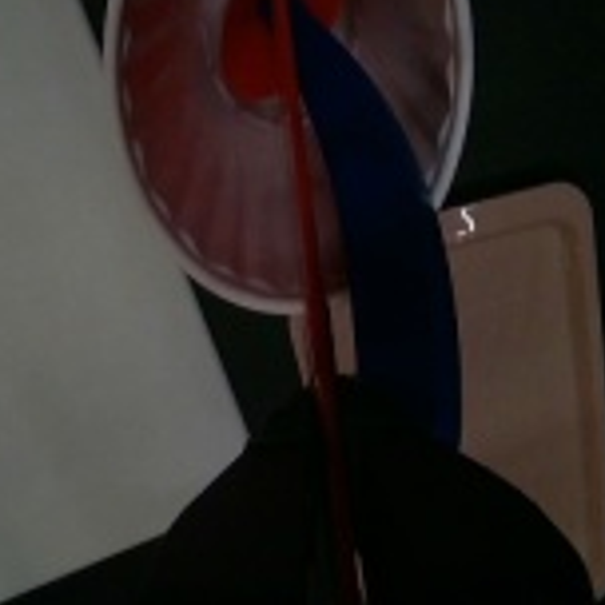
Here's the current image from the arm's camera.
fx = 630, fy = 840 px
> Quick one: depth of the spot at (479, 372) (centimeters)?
35.8 cm
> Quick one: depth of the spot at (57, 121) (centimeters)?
29.5 cm
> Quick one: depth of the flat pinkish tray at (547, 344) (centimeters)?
35.6 cm
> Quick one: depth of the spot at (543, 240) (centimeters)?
33.8 cm
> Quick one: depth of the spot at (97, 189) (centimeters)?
30.5 cm
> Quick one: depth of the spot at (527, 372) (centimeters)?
36.0 cm
